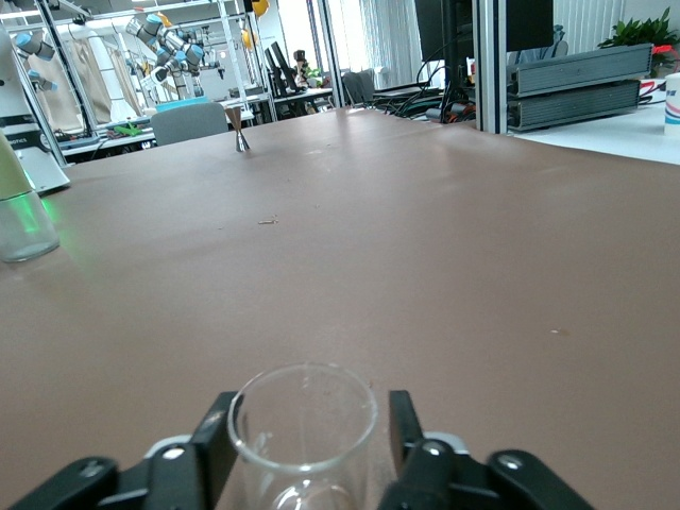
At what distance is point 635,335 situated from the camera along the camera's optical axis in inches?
9.20

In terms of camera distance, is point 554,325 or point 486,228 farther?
point 486,228

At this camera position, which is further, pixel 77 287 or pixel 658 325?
pixel 77 287

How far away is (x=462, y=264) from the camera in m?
0.34

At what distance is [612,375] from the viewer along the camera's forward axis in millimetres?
210

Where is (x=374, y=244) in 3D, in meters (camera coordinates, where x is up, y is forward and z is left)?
(0.012, 0.411, -0.032)

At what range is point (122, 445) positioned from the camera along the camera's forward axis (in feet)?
0.73

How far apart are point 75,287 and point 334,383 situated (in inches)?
15.56

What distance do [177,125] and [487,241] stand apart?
250.2cm

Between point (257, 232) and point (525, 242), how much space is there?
0.30 m

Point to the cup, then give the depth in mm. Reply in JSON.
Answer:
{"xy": [304, 436], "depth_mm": 166}

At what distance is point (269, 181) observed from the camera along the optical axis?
750 mm

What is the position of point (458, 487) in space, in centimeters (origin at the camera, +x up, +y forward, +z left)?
(-5.8, 10.3, -2.9)

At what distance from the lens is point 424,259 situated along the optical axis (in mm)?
363

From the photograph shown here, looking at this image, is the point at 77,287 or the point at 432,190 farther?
the point at 432,190

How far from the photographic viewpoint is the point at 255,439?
158 mm

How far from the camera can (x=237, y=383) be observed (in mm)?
256

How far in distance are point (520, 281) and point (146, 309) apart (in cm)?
31.5
